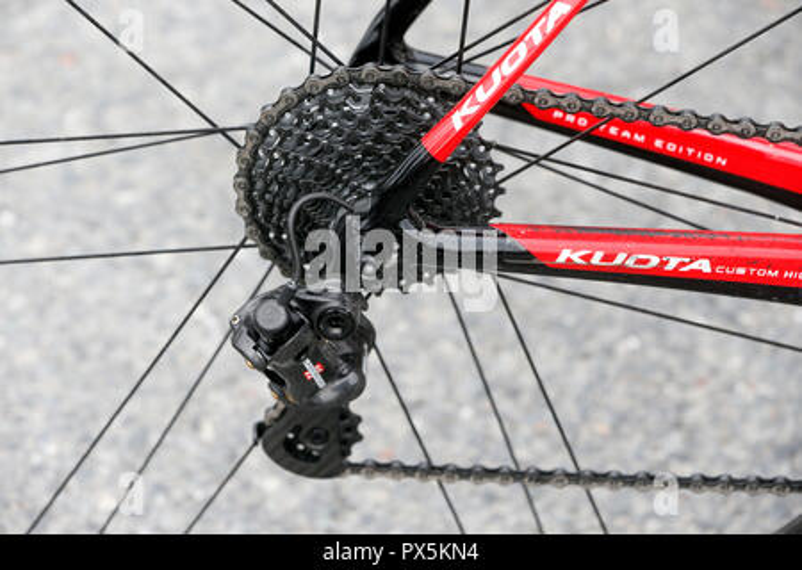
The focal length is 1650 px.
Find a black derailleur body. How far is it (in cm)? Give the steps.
Pixel: (307, 373)
Endpoints: (298, 287), (318, 476)
Span in the image = √((318 - 298)² + (476 - 287)²) = 190 px
True span ≈ 8.0 cm
Distance from the camera = focal length × true span / span in the image = 1650 × 8.0 / 190 = 69.5 cm
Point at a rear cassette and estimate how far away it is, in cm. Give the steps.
Pixel: (353, 155)
Endpoints: (239, 166), (489, 145)
Span in the image = √((489 - 239)² + (166 - 145)²) = 251 px
True span ≈ 10.8 cm
Distance from the camera = focal length × true span / span in the image = 1650 × 10.8 / 251 = 71.0 cm
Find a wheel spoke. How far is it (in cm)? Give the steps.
Pixel: (134, 390)
Endpoints: (27, 533), (245, 241)
Span in the image = √((245 - 27)² + (533 - 241)²) = 364 px
True span ≈ 18.1 cm
Distance from the camera = focal length × true span / span in the image = 1650 × 18.1 / 364 = 82.0 cm
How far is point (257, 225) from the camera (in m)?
0.738
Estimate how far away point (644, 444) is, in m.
0.951
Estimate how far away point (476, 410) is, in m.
0.963
